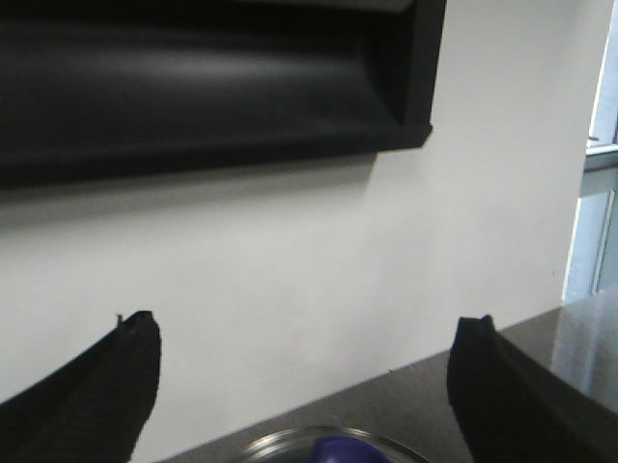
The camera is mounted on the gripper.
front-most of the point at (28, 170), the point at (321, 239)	the point at (28, 170)
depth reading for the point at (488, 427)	9.1 cm
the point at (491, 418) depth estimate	9.0 cm
